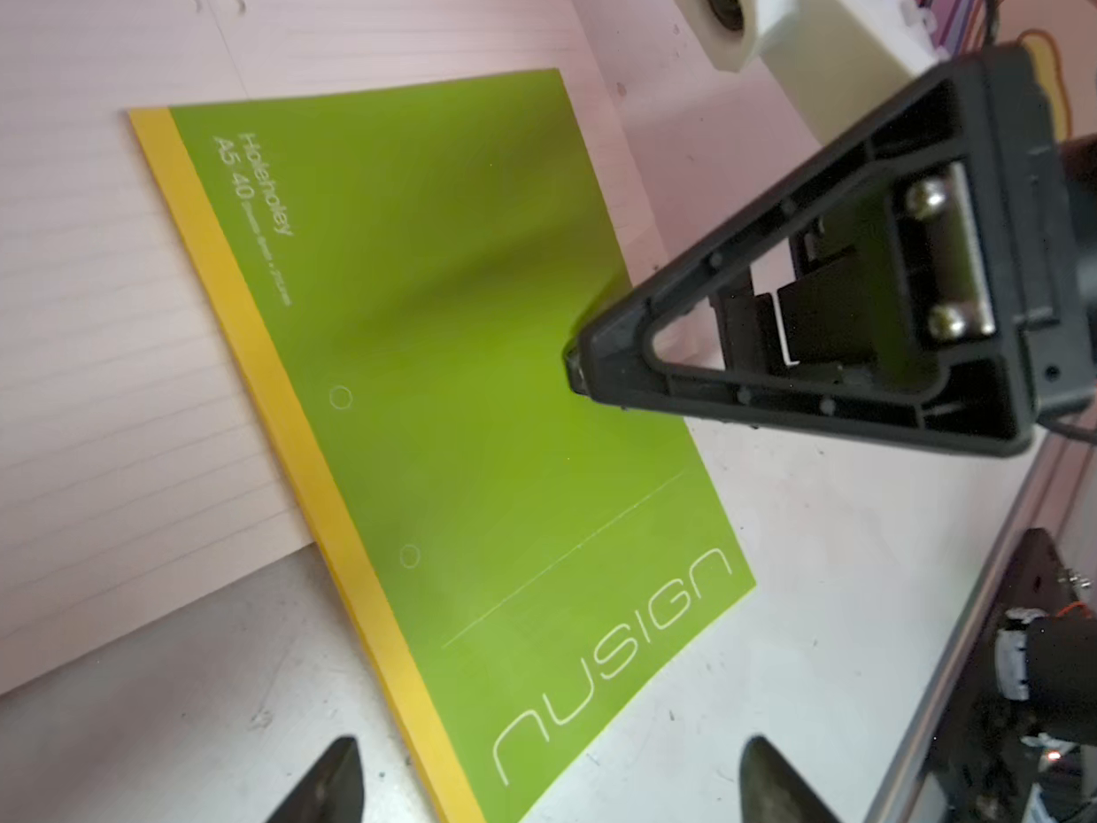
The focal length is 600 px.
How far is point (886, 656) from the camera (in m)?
0.30
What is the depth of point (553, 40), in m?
0.25
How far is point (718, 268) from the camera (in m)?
0.12
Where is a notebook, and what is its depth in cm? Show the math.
Location: (397, 231)
Edges: (343, 94), (614, 713)
Size in the image = √((614 - 343)² + (713 - 94)²) = 676 px
Physical size ≈ 21.3 cm
Distance from the camera = focal length · physical size / size in the image = 600 · 21.3 / 676 = 18.9 cm
